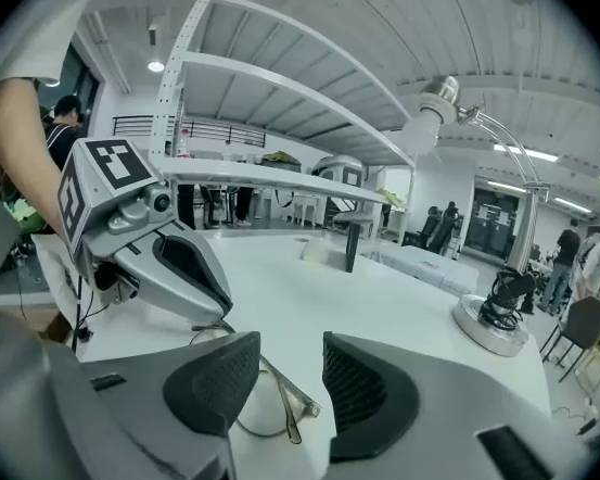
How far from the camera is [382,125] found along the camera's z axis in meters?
1.47

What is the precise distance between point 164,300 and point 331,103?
0.98m

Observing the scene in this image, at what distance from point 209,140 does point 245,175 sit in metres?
5.67

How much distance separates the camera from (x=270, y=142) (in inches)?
184.50

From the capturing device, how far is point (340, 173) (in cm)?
109.3

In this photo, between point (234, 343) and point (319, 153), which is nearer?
point (234, 343)

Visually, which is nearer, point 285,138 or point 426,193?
point 285,138

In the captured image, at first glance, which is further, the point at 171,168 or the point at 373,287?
the point at 171,168

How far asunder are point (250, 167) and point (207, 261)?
52.7 cm

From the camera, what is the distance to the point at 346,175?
112.3 cm

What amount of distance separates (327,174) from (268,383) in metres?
1.22

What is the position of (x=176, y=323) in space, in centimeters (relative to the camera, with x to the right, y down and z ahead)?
(-15.0, 9.9, 15.3)

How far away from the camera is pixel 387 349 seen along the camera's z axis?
0.07m

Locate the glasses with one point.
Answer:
(284, 401)

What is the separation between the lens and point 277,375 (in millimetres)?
118

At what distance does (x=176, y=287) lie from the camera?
101mm

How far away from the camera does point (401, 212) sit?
4.26 meters

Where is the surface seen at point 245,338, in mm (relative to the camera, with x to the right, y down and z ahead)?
(-35, 64, 93)
